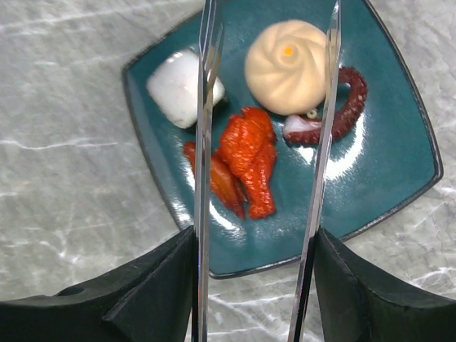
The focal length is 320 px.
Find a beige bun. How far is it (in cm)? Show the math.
Pixel: (285, 57)
Opposite edges: (284, 114), (285, 21)
Size in the image = sqrt((285 - 284)^2 + (114 - 21)^2) = 93 px
Real size ≈ 5.6 cm
Depth = focal length * real size / size in the image = 320 * 5.6 / 93 = 19.3 cm
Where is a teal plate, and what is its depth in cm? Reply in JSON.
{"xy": [385, 163], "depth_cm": 21.0}
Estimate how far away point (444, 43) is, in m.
0.224
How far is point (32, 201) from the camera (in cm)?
26.5
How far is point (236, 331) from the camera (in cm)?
24.2
